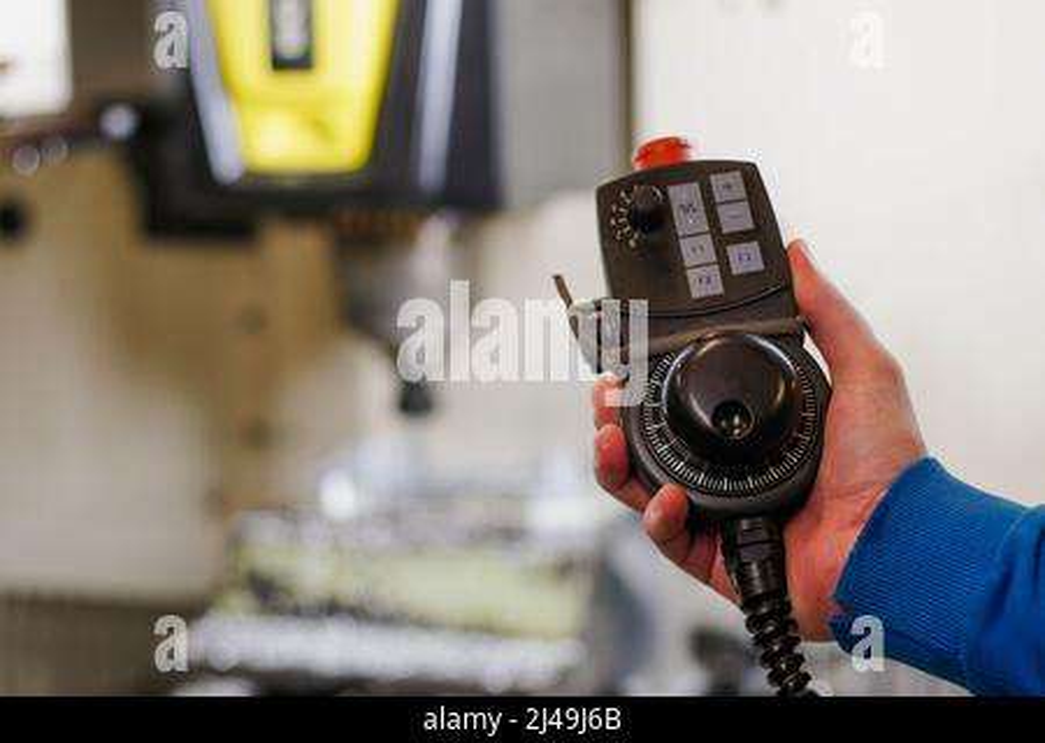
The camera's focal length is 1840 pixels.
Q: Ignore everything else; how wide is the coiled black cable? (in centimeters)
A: 1.9 cm
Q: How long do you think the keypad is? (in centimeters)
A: 5.2 cm
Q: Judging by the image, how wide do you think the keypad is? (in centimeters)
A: 3.5 cm
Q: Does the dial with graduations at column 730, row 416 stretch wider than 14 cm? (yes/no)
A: No
